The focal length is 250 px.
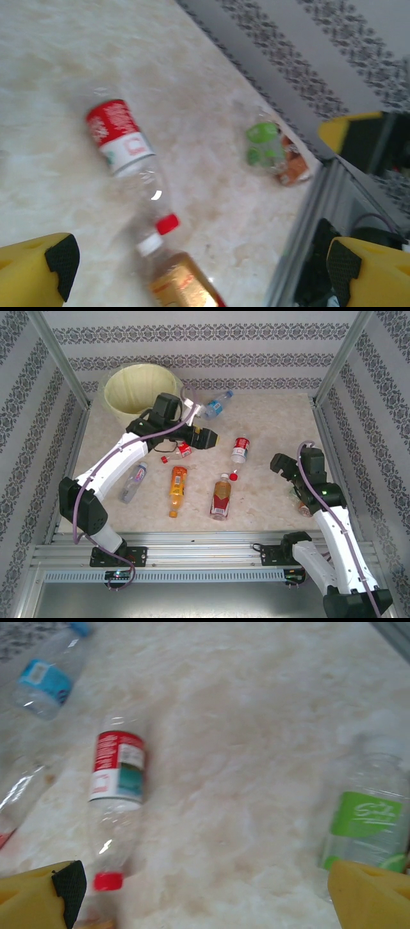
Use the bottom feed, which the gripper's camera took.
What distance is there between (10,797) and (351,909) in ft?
1.685

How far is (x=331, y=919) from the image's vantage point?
23.9 centimetres

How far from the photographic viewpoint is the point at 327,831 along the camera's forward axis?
265 millimetres

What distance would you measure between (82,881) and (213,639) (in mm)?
411

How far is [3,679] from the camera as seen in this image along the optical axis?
1.776ft

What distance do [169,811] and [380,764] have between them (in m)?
0.249

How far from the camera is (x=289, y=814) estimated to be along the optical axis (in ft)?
0.926

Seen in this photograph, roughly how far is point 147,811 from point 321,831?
21.3 centimetres

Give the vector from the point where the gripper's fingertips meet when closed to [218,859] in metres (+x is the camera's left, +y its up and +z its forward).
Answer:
(-0.015, -0.059, 0.196)

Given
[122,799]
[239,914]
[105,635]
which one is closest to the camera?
[239,914]

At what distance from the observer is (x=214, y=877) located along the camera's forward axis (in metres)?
0.285

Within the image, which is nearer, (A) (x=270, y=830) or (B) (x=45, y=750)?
(A) (x=270, y=830)

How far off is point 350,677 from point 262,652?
0.418ft

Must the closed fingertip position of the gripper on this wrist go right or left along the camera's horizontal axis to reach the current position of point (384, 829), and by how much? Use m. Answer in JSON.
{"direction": "right", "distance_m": 0.142}

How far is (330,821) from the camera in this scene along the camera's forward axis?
0.267m

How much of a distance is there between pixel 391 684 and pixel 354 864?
0.302 m

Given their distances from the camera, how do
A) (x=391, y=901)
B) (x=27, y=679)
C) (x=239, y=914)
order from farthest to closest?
1. (x=27, y=679)
2. (x=239, y=914)
3. (x=391, y=901)

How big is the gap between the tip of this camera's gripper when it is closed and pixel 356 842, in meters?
0.166

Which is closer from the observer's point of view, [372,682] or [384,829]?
[384,829]

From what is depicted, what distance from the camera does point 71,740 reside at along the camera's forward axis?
43.0 cm

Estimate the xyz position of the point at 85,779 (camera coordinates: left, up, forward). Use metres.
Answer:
(0.187, -0.002, 0.391)

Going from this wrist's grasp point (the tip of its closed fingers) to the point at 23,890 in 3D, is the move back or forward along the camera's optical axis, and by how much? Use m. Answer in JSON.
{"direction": "back", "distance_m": 0.025}

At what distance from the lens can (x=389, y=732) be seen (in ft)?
0.908

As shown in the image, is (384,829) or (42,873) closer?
(42,873)

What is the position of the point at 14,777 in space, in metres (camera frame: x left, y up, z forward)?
(0.341, 0.001, 0.443)

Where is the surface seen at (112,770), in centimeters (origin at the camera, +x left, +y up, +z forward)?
(11.1, 0.9, 30.2)

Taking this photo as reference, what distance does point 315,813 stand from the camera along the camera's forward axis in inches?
10.78
